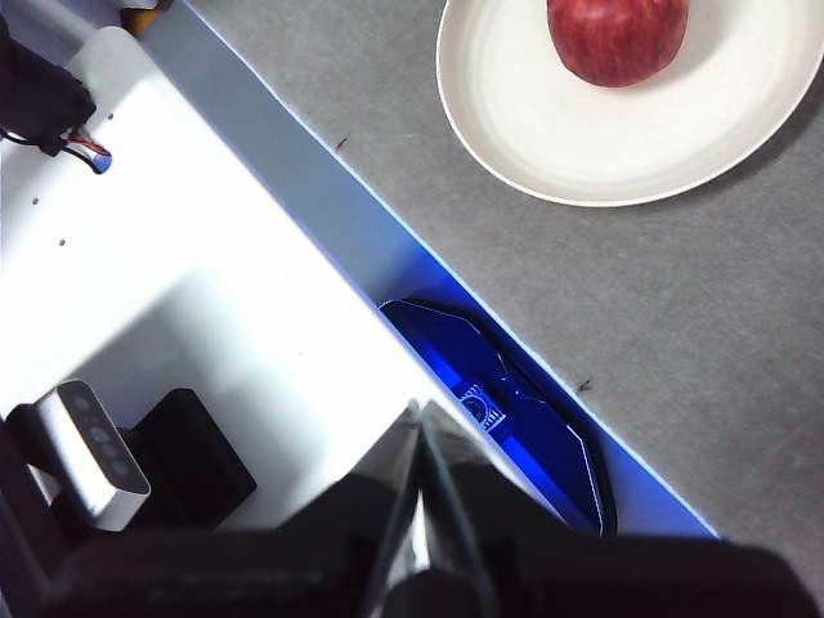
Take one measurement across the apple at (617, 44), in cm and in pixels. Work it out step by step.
Actual size ~ 6.2 cm
Edge pixels: (554, 44), (681, 44)
Size in the image = 681 - 554 = 127 px
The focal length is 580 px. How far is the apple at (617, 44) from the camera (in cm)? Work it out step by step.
Depth = focal length * actual size / size in the image = 580 * 6.2 / 127 = 28.3 cm
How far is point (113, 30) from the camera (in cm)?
46.8
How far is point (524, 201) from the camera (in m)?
0.339
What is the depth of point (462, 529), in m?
0.083
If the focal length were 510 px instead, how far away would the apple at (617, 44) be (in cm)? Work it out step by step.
Depth = focal length * actual size / size in the image = 510 * 6.2 / 127 = 24.9 cm
